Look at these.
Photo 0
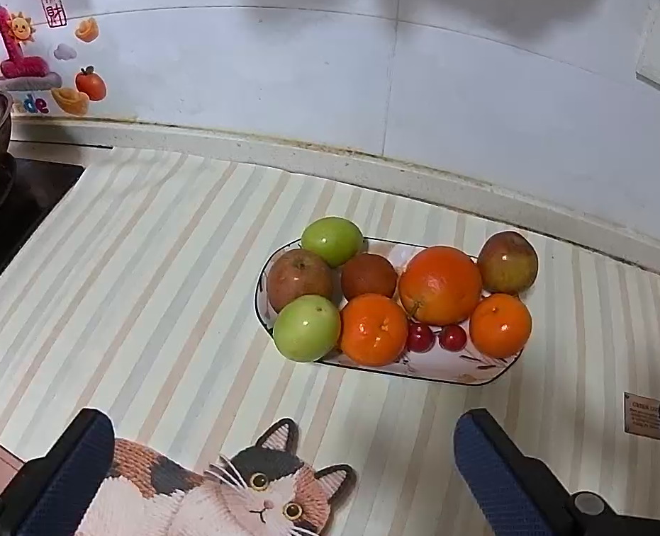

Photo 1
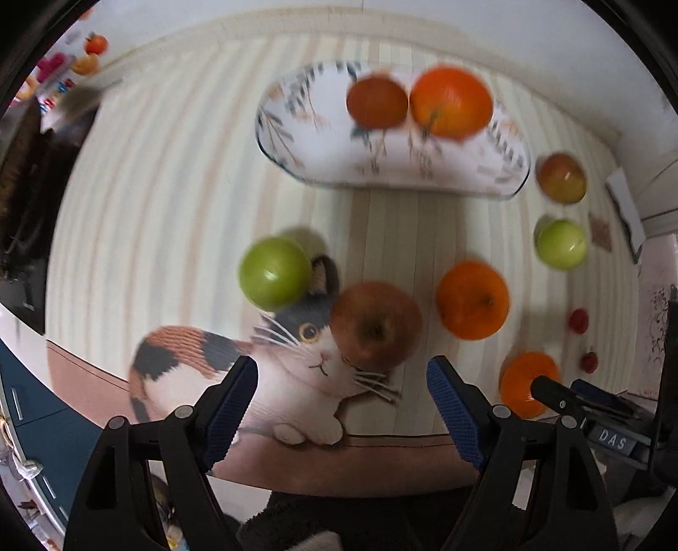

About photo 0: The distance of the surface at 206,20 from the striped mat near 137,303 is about 13.6 in.
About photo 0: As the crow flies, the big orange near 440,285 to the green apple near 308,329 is 5.1 in.
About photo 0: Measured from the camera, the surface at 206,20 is 17.5 in away.
